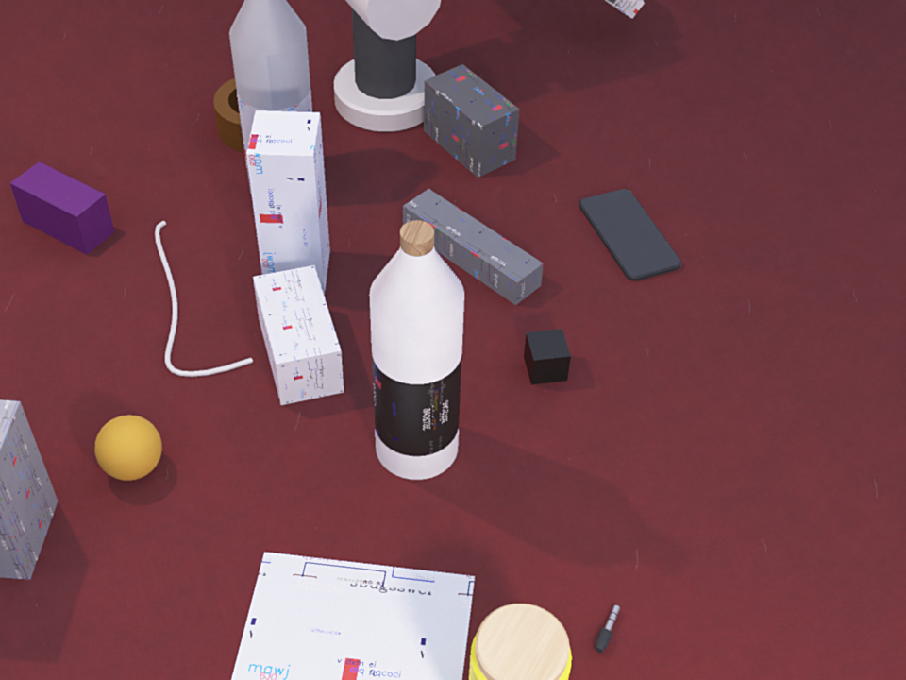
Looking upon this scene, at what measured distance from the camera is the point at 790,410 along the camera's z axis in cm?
135.5

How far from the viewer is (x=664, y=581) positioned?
1205 millimetres

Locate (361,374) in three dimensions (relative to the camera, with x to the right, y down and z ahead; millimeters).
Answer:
(-102, 39, 1375)

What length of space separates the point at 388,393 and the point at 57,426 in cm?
38.7

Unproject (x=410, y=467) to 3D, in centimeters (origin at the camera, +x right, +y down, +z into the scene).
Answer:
(-4.4, 13.1, 126.5)

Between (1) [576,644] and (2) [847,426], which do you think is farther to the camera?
(2) [847,426]

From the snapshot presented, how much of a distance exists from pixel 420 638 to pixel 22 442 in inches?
16.39

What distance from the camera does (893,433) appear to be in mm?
1336

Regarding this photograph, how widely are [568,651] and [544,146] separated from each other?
2.758 ft

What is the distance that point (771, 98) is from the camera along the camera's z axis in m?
1.74

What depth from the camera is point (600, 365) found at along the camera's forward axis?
1.39 m

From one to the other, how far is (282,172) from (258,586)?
1.442 ft

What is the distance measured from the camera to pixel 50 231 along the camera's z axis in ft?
4.94

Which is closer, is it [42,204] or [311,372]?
[311,372]

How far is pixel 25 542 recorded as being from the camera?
1.17 metres

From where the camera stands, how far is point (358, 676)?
44.49 inches

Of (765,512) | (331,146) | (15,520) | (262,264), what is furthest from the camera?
(331,146)
